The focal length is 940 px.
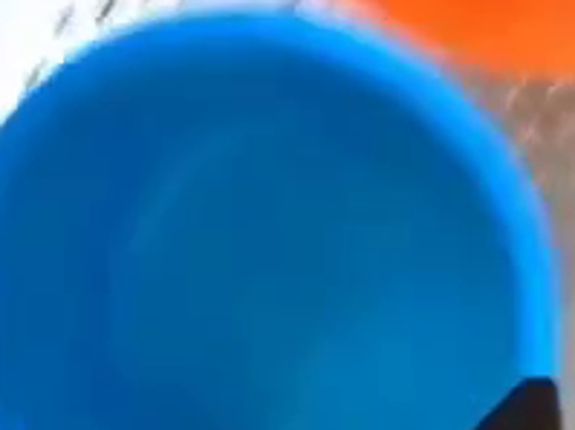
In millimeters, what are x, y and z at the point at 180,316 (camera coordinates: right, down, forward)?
(-24, 24, 233)

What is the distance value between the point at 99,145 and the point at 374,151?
58 millimetres

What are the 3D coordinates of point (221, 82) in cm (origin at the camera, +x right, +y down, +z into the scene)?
(-1.2, -2.8, 20.9)

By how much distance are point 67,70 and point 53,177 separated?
0.026m

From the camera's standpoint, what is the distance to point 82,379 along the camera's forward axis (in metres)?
0.226

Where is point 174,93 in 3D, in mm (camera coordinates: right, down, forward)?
(-22, -25, 214)

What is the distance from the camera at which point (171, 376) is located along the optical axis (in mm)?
233

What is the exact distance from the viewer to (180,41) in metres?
0.197

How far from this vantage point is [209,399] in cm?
23.1

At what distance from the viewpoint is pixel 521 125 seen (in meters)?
0.219

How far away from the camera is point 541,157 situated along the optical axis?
0.714 ft

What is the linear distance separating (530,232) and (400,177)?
0.047 metres

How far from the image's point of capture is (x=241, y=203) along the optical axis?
22.7 centimetres

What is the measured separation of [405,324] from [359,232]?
0.93 inches

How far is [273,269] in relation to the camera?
8.90 inches

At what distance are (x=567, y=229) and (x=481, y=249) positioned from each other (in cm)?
2.9

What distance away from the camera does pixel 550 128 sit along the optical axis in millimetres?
216
